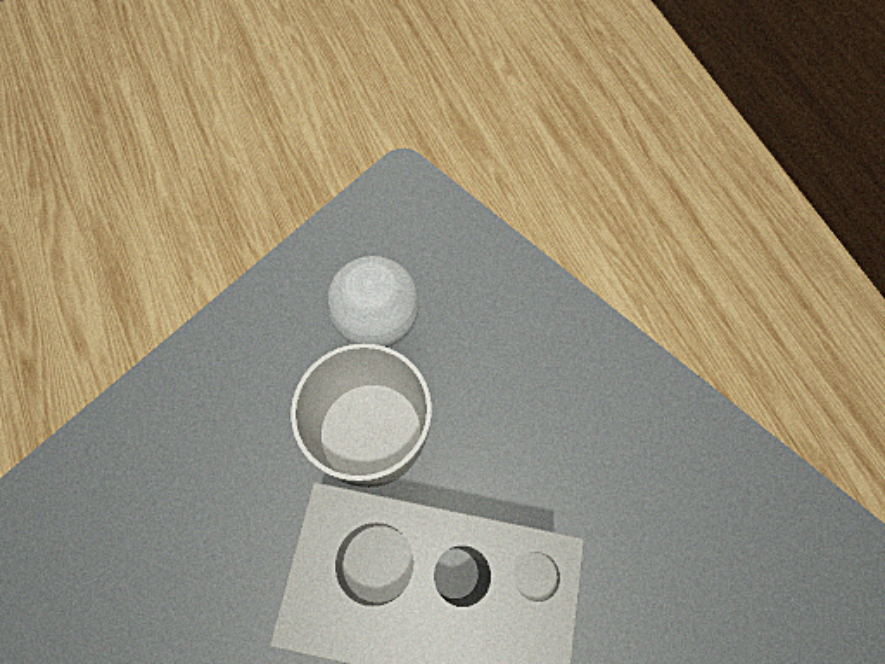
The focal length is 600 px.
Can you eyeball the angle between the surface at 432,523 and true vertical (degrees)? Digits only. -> 90
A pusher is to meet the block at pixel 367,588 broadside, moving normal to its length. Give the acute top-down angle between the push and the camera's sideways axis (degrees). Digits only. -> 83
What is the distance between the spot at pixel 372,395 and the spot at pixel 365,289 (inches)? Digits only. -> 3
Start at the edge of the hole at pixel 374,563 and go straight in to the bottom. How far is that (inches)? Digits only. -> 1
